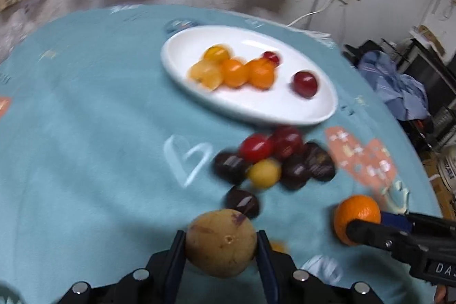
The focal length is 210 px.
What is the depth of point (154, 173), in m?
0.174
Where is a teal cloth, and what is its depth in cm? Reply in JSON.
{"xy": [74, 193], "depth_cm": 14.6}
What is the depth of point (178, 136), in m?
0.198
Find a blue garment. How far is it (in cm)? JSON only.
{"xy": [384, 76], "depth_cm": 72.9}
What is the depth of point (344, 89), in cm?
34.1
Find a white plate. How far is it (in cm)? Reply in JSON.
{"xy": [276, 105], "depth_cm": 25.2}
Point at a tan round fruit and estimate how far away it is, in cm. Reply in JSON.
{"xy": [220, 238], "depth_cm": 10.1}
